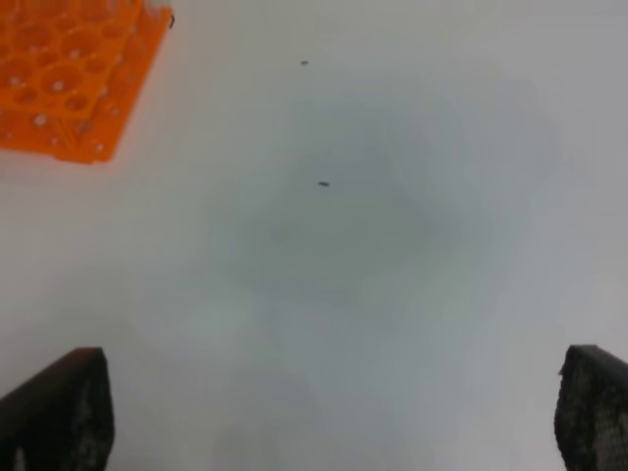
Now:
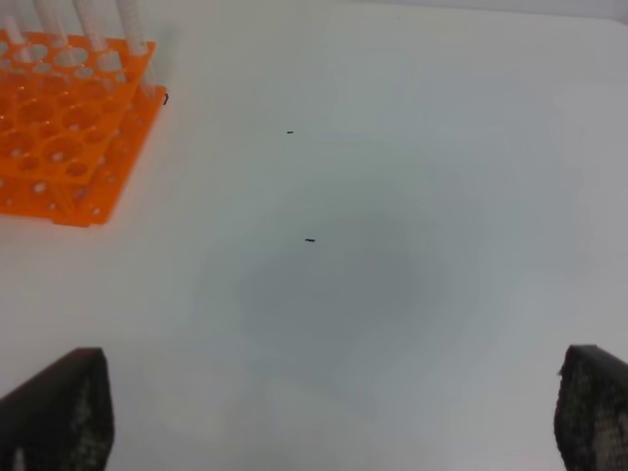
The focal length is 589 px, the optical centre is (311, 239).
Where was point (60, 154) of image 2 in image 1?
[60, 84]
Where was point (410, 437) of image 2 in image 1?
[423, 392]
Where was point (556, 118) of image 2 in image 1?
[596, 51]
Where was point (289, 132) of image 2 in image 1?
[305, 62]
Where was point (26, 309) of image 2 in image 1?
[29, 249]
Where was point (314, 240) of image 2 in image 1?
[327, 185]
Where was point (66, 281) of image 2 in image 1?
[70, 220]
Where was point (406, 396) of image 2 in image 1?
[421, 351]
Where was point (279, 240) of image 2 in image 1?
[292, 182]
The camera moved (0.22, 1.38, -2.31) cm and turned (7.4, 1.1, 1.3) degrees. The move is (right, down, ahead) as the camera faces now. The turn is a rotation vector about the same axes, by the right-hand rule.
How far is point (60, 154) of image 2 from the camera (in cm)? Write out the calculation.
Same point in image 1: (60, 84)
Lens distortion: small
Without the rotation = (60, 84) rotated by (-7.4, -1.1, -1.3) degrees = (50, 168)
Shift in y = 168 - 154 = 14 px
Pixels from centre = 168 - 239 = -71 px
Depth = (focal length * move down - pixels from centre * move ahead) / shift = (589 * 1.38 - (-71) * (-2.31)) / 14 = (812.82 - 164.01) / 14 = 648.81 / 14 = 46.3 cm
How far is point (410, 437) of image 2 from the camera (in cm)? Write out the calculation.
Same point in image 1: (423, 392)
Lens distortion: small
Without the rotation = (423, 392) rotated by (-7.4, -1.1, -1.3) degrees = (420, 473)
Shift in y = 473 - 437 = 36 px
Pixels from centre = 473 - 239 = 234 px
Depth = (focal length * move down - pixels from centre * move ahead) / shift = (589 * 1.38 - 234 * (-2.31)) / 36 = (812.82 - (-540.54)) / 36 = 1353.36 / 36 = 37.6 cm
